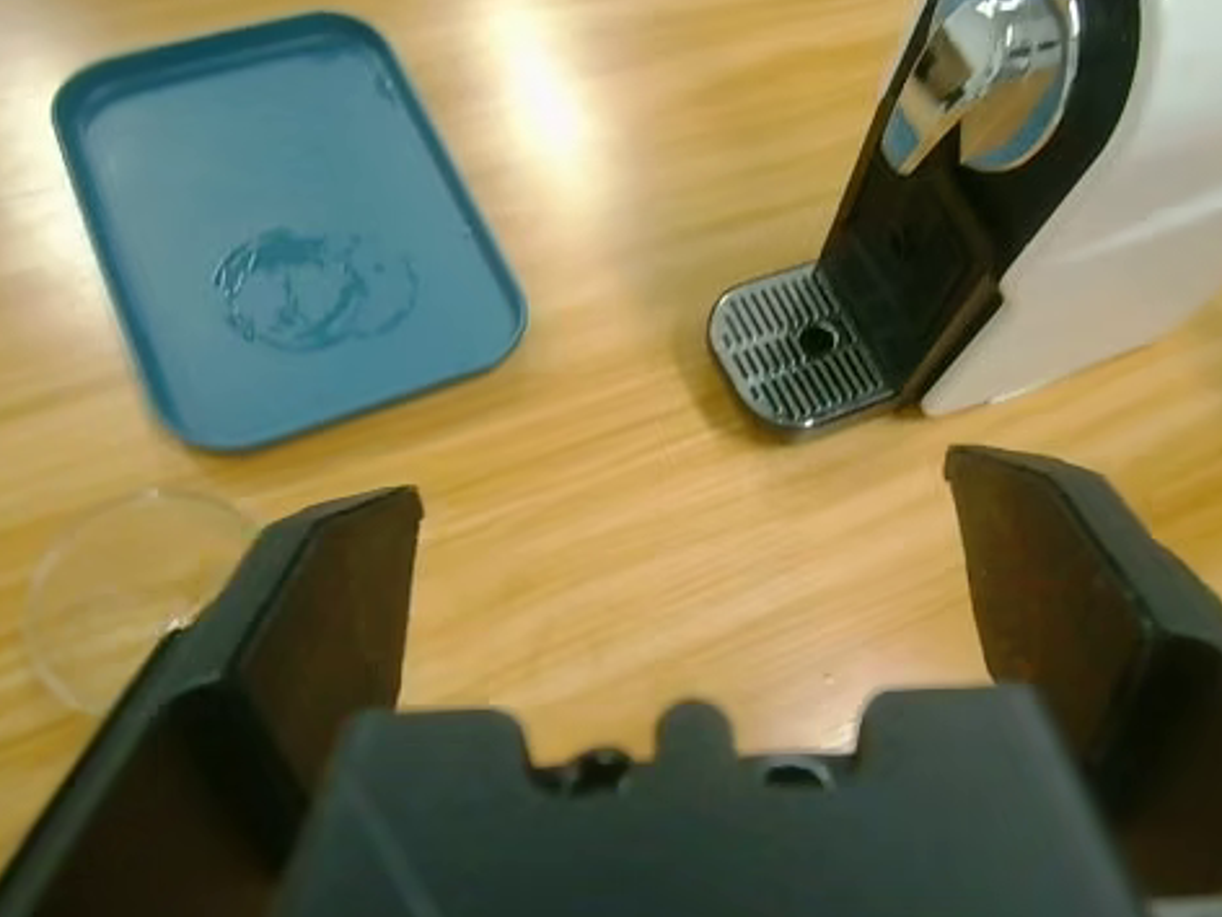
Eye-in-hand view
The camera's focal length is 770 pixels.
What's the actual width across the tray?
approx. 6.8 inches

